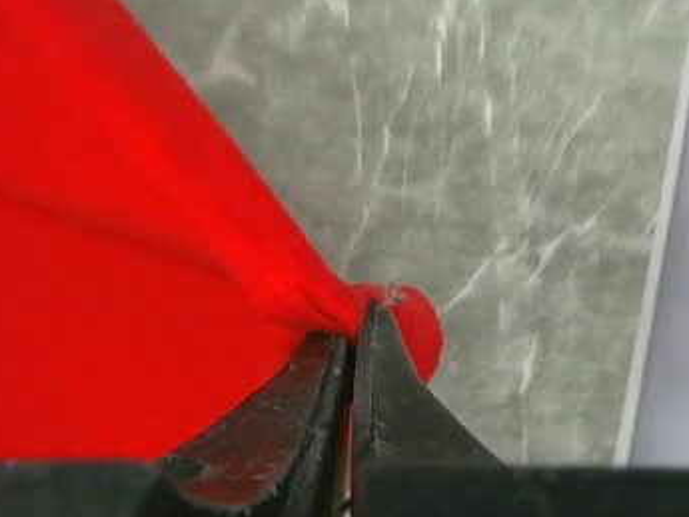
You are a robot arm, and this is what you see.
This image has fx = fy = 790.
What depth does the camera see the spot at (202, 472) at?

7.6 centimeters

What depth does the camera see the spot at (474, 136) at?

42.1 centimeters

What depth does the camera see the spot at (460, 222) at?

41.4 centimeters

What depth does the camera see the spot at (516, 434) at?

40.5 centimeters

